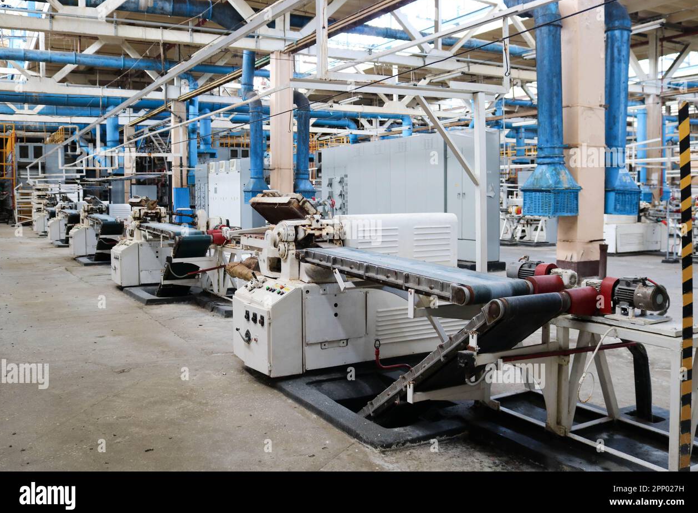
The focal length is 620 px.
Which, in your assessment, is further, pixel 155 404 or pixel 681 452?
pixel 155 404

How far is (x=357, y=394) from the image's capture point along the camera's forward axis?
14.0ft

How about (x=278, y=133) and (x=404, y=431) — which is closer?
(x=404, y=431)

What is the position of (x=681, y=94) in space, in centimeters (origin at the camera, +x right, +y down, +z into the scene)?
(655, -319, 1218)

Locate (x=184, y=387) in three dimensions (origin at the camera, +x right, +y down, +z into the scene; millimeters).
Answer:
(-1178, 942, 4447)

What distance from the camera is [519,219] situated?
15223 mm

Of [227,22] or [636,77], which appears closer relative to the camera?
[227,22]

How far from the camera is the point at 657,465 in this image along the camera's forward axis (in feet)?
9.67

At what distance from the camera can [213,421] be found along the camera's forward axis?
374cm

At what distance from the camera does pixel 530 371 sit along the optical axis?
13.4 ft

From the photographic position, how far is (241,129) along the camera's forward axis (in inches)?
829

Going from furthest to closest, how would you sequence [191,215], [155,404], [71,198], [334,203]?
[71,198] > [334,203] > [191,215] > [155,404]

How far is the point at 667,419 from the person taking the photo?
3609 mm

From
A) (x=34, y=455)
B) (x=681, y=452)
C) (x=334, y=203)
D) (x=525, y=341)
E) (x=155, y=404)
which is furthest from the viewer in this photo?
(x=334, y=203)

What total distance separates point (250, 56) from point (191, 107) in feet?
13.8

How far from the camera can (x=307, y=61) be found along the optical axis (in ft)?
33.3

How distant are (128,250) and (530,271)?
672 cm

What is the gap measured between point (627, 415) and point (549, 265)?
109 cm

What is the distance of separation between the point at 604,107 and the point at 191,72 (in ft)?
29.8

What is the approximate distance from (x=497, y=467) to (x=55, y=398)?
2.97m

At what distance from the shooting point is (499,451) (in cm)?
327
